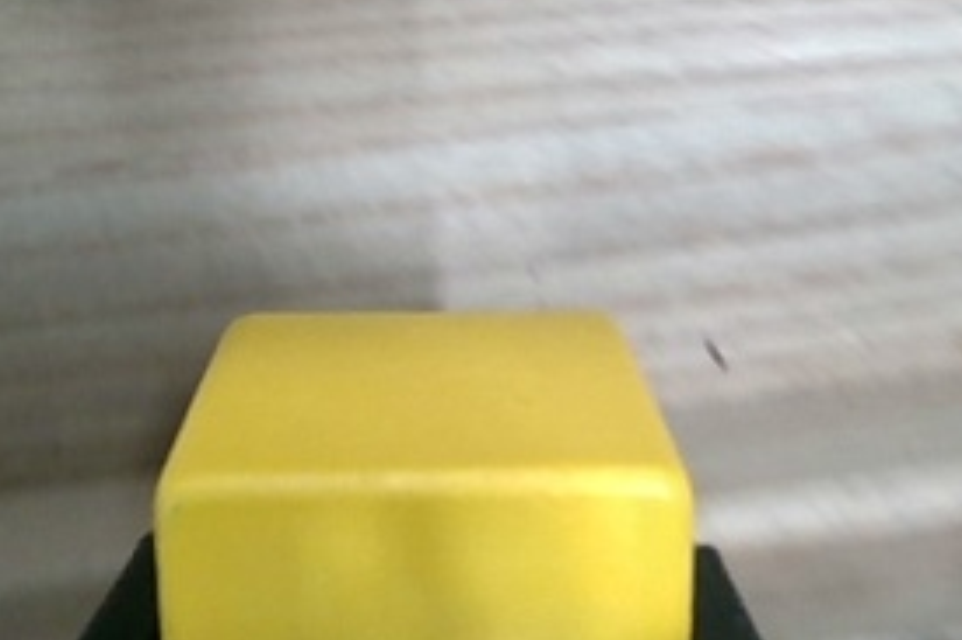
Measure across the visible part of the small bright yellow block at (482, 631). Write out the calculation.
Physical size ≈ 5.0 cm
Endpoints: (162, 631), (687, 631)
Apparent size = 687 - 162 = 525 px
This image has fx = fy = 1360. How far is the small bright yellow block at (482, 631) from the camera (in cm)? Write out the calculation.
Distance = focal length × physical size / apparent size = 1360 × 5.0 / 525 = 13.0 cm
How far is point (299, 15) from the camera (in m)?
0.24
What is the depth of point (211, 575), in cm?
12.7
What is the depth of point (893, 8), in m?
0.25
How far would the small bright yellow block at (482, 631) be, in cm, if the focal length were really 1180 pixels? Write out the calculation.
Distance = focal length × physical size / apparent size = 1180 × 5.0 / 525 = 11.2 cm
